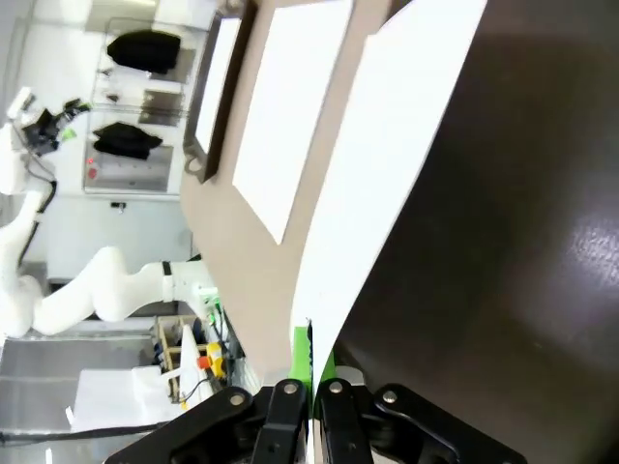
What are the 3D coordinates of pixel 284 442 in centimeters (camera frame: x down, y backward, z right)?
(5.1, -7.8, -0.7)

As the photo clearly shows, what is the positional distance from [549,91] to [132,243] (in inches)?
199.28

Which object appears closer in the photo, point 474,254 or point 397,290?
point 474,254

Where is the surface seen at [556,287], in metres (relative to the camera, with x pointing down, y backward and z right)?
(0.024, -0.149, 0.127)

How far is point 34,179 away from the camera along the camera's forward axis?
65.9 cm

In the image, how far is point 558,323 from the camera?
0.147 metres

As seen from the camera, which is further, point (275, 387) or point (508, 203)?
point (508, 203)

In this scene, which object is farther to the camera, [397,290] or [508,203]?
[397,290]

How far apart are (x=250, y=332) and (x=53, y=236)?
15.647ft

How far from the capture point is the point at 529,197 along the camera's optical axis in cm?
16.5

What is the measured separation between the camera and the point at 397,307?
0.821 ft

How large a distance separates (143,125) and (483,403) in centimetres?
444.8

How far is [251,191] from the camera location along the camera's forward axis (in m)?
0.507

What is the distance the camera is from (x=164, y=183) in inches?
170.19

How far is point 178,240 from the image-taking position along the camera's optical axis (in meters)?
4.766

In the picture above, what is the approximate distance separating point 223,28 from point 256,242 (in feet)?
1.790

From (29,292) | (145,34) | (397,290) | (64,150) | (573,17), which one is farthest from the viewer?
(64,150)

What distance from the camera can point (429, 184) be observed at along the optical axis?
227mm

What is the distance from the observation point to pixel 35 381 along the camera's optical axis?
2.707 metres

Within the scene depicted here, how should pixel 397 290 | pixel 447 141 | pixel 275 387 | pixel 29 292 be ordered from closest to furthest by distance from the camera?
pixel 275 387 → pixel 447 141 → pixel 397 290 → pixel 29 292

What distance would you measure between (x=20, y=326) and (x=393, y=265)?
101.1cm

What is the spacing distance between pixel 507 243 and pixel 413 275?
77 millimetres

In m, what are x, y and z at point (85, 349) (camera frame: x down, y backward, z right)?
(1.305, -3.469, -2.728)
